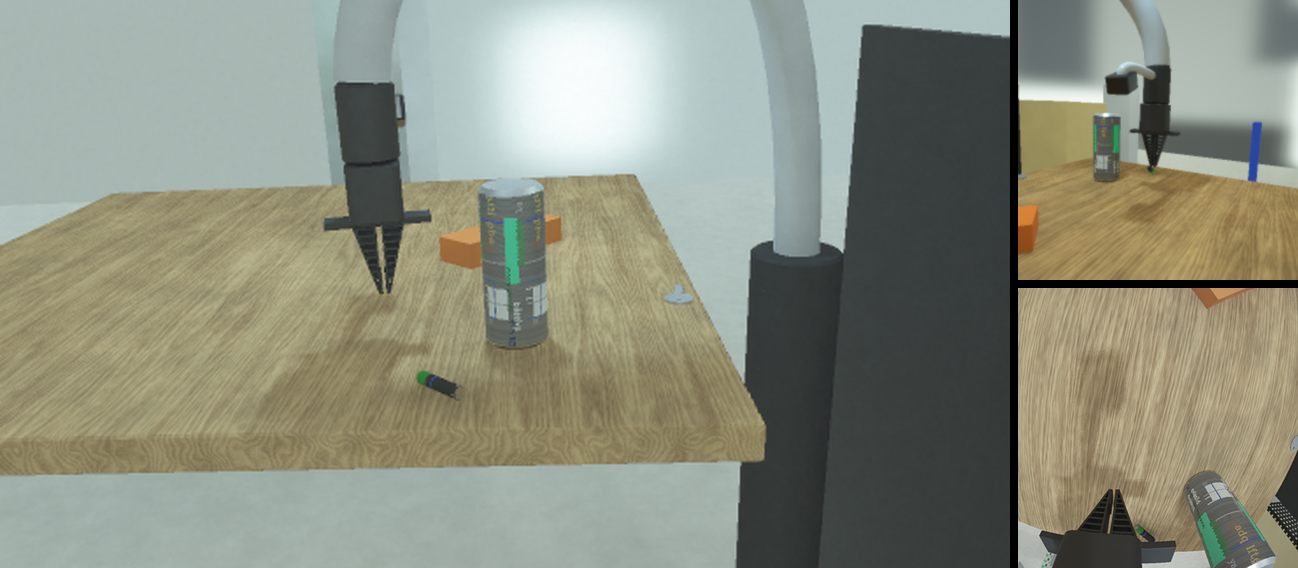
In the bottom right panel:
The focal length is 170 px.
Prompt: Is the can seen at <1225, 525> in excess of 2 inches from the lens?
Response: Yes

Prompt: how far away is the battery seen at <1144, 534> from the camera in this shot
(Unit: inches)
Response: The depth is 8.4 inches.

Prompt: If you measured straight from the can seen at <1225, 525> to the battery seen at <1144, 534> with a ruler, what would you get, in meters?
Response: They're about 0.140 meters apart.

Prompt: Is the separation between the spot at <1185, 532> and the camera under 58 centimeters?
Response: Yes

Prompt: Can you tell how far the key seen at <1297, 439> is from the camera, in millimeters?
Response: The camera is 211 millimeters from the key seen at <1297, 439>.

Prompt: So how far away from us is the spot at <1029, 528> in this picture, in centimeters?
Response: 121.9 centimeters, roughly.

